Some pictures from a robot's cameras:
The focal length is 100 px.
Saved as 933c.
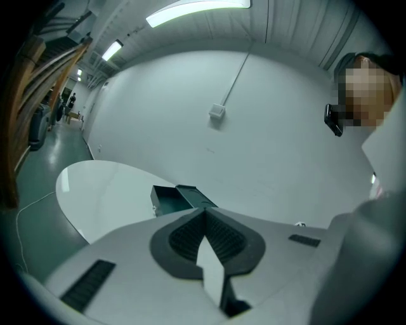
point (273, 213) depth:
48.0 cm
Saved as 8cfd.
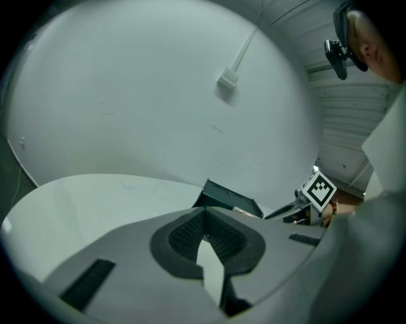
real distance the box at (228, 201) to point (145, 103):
51.8 cm
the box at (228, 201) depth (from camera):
31.6 cm
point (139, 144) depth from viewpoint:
37.8 cm
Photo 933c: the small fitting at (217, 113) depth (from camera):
58.9 cm
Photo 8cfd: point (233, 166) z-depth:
54.8 cm
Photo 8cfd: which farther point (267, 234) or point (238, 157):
point (238, 157)
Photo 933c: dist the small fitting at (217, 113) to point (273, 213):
74.0 cm
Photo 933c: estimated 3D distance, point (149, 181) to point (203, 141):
43.3 cm
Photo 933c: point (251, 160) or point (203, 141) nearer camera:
point (251, 160)
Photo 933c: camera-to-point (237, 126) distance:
59.0 cm
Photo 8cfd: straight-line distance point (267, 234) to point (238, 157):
52.1 cm
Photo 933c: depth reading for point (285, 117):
49.7 cm
